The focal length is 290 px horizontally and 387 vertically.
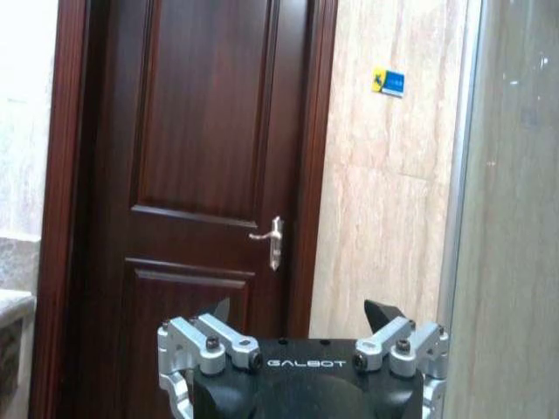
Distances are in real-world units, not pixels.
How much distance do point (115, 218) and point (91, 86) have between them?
12.17 inches

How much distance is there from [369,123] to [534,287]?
720 millimetres

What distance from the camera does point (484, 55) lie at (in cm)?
104.3

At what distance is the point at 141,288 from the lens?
0.94m

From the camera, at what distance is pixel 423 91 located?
1039 millimetres

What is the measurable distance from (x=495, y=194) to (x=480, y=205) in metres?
0.06

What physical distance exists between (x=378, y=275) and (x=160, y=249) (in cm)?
75.1

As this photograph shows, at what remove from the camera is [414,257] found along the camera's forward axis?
102.1 centimetres

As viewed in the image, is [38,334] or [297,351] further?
[38,334]

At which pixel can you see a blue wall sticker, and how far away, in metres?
(389, 81), 1.013 metres

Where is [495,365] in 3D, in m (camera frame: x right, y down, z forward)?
(0.751, 0.411, 1.002)

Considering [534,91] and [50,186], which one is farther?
[534,91]

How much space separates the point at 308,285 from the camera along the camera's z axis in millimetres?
928

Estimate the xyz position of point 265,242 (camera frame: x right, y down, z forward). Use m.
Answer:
(-0.069, 0.081, 1.012)

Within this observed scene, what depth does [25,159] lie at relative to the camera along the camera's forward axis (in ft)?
2.60

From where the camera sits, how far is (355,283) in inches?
38.49

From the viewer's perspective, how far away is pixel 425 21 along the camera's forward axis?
3.406ft
